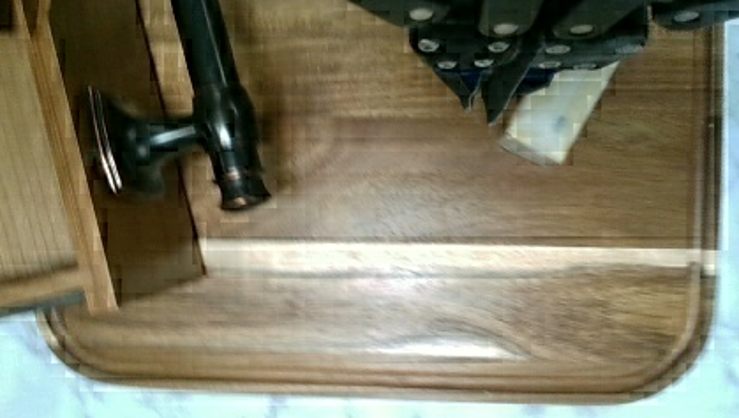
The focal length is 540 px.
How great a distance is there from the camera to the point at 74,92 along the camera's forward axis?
230 mm

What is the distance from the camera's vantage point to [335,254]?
0.316 metres

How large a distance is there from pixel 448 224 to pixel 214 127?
0.457ft

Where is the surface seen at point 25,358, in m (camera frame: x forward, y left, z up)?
(0.335, 0.209, -0.091)

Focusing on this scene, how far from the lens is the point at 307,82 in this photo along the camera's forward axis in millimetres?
316

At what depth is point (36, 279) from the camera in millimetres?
238

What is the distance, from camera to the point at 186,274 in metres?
0.297

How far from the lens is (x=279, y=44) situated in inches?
12.45

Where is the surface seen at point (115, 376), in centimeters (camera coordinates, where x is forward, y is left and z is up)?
(32.9, 15.1, -10.0)

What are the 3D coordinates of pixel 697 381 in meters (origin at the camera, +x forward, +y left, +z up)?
(0.308, -0.186, -0.098)

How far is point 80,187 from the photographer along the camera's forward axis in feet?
0.730

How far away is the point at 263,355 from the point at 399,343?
8.0 cm

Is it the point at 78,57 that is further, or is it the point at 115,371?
the point at 115,371

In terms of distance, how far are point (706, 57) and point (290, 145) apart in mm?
237

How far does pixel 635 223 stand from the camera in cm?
30.1

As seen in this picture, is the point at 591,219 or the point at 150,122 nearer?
the point at 150,122

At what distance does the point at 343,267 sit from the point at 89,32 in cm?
17.5

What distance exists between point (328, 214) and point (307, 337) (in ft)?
0.240

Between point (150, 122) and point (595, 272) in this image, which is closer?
point (150, 122)

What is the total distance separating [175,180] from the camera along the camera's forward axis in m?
0.309

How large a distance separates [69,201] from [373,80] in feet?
0.553
